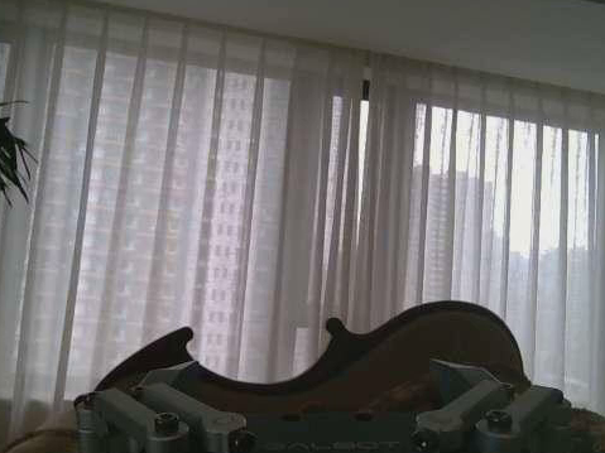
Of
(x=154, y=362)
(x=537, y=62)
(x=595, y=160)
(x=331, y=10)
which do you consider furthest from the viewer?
(x=595, y=160)

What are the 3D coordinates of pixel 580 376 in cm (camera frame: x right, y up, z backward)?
(155.9, -84.4, -276.5)

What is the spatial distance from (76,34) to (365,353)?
79.14 inches

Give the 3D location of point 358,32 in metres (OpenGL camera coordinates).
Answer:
(0.257, 0.902, -2.364)

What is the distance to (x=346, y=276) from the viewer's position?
255.1 cm

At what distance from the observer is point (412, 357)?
6.166ft

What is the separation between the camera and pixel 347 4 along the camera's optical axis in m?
2.117

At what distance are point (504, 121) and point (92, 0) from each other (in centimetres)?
226.2

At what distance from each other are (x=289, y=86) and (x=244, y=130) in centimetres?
34.1

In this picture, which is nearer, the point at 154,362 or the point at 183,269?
the point at 154,362

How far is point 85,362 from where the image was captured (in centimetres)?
221.4

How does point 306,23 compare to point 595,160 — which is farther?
point 595,160

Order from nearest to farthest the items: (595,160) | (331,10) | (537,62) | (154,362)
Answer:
(154,362)
(331,10)
(537,62)
(595,160)

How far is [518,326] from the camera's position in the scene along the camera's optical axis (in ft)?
8.885

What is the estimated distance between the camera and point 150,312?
2.307 metres

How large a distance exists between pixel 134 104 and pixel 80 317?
1049 millimetres

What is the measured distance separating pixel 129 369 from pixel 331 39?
1.772 metres

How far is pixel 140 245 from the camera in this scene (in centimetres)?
233.8

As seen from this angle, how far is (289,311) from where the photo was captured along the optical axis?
2.458 meters

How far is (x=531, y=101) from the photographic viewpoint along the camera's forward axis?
9.636 ft

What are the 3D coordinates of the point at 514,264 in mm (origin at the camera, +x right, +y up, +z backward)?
(1177, -211, -2774)

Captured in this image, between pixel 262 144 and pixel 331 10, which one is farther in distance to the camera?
pixel 262 144

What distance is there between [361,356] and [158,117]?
4.895 ft
